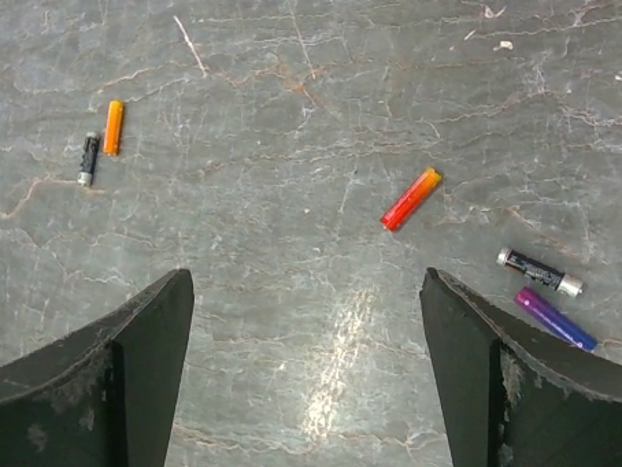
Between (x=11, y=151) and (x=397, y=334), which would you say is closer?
(x=397, y=334)

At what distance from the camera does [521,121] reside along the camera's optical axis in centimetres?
30.0

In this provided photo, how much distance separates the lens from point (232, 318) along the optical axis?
342 mm

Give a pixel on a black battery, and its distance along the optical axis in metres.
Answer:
(88, 158), 0.410 metres

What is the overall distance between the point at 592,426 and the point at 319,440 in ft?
0.861

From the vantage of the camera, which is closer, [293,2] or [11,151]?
[293,2]

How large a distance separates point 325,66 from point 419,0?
74 mm

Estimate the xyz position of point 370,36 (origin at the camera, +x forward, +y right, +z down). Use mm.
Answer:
(348, 39, -130)

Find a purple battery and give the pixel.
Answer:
(554, 318)

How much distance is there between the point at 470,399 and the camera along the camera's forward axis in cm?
10.8

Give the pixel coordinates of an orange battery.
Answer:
(114, 126)

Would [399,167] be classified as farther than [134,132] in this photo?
No

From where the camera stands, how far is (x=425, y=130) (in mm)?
321

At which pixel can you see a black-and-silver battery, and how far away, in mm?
(540, 271), 273 mm

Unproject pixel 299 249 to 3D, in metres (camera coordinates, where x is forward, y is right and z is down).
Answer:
(0.335, -0.007, 0.010)

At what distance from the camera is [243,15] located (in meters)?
0.392

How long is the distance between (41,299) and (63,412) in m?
0.375

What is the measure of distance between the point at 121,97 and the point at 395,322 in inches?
11.00

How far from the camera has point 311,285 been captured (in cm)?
32.7

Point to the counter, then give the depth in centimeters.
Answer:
[288, 14], 37.7 centimeters

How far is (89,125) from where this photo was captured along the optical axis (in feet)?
1.403

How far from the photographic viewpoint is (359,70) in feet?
1.135
